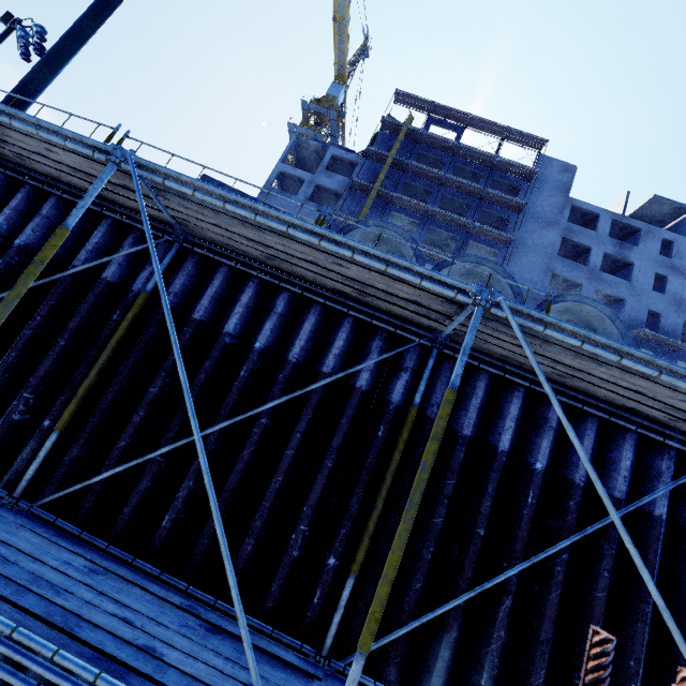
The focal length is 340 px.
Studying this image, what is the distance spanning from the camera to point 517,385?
15.2 feet

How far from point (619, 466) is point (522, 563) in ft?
5.85

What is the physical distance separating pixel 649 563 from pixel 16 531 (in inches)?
281

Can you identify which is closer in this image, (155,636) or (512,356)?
(155,636)

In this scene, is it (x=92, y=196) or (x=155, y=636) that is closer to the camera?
(x=155, y=636)

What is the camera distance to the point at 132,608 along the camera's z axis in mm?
3244

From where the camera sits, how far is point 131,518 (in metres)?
4.15

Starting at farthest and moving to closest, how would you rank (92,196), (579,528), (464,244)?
(464,244) > (579,528) > (92,196)

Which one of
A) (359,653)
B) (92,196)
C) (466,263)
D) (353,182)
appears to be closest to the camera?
(359,653)

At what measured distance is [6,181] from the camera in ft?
17.9

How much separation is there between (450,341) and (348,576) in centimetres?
309

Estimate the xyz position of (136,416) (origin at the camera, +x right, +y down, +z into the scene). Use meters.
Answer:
(-2.68, 0.95, 4.45)

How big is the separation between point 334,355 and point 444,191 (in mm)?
34487

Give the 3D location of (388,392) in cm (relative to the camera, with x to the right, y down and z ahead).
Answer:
(62, 67, 464)

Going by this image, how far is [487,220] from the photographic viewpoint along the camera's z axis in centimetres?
3547

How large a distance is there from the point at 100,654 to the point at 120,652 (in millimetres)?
138

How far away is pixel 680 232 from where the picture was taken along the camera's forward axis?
1358 inches

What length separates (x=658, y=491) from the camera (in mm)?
4238

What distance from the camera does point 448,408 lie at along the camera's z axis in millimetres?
2908

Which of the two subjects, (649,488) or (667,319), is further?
(667,319)

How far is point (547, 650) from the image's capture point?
151 inches

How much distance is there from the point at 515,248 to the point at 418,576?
3427 cm

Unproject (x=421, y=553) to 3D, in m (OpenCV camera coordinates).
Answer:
(0.94, 2.51, 4.08)
